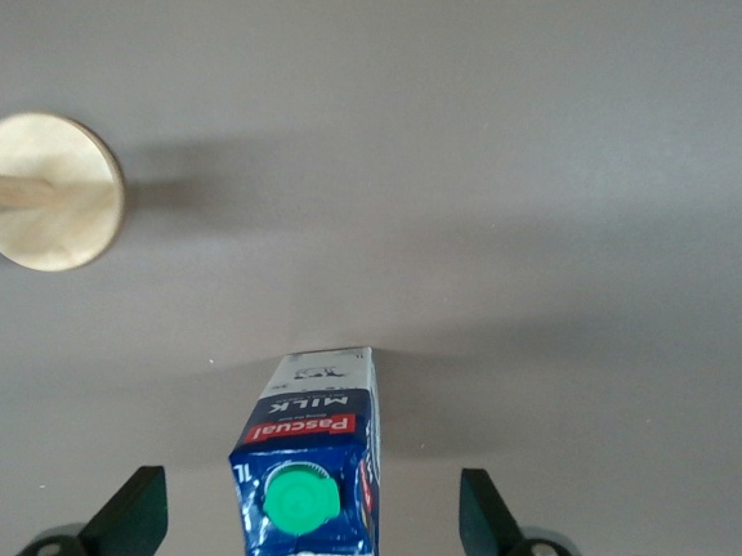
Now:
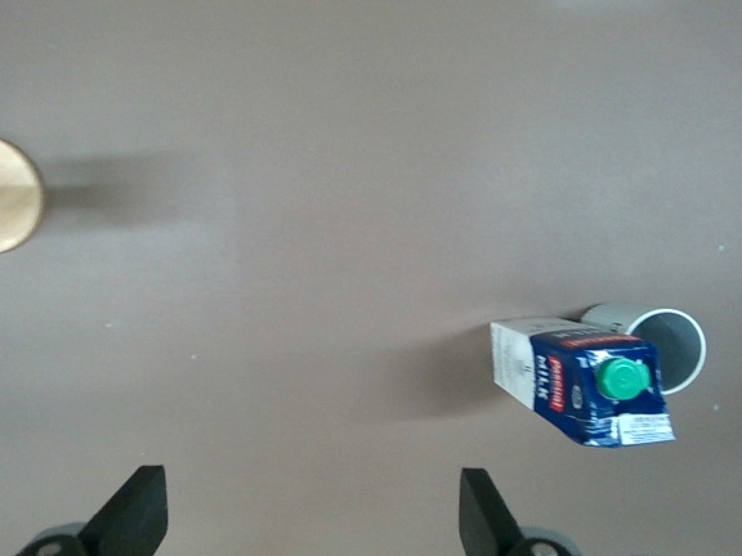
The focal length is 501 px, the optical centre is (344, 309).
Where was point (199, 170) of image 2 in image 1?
[330, 158]
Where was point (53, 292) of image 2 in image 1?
[139, 319]
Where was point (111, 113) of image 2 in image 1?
[212, 81]
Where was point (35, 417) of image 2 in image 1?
[119, 472]
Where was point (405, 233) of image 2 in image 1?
[606, 243]
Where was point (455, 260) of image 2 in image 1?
[671, 280]
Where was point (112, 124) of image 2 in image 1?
[214, 95]
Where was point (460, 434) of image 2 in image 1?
[657, 501]
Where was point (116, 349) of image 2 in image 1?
[219, 391]
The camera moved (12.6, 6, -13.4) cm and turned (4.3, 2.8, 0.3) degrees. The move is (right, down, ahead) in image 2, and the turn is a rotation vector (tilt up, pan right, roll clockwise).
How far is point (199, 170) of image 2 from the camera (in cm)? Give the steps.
Match in image 1: (330, 158)
Lens distortion: small
Corrected for the turn = (330, 158) rotated by (-4.3, -2.8, -0.3) degrees = (305, 198)
Disparity in x = 305 - 199 = 106 px
Pixels from centre = 305 - 344 = -39 px
Depth = (focal length * move right - pixels from centre * move ahead) / disparity = (501 * 12.6 - (-39) * (-13.4)) / 106 = (6312.6 - 522.6) / 106 = 5790 / 106 = 54.6 cm
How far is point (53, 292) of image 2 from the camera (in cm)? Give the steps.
Match in image 1: (139, 319)
Lens distortion: small
Corrected for the turn = (139, 319) rotated by (-4.3, -2.8, -0.3) degrees = (109, 359)
Disparity in y = 359 - 292 = 67 px
Pixels from centre = 359 - 309 = 50 px
Depth = (focal length * move down - pixels from centre * move ahead) / disparity = (501 * 6 - 50 * (-13.4)) / 67 = (3006 - (-670)) / 67 = 3676 / 67 = 54.9 cm
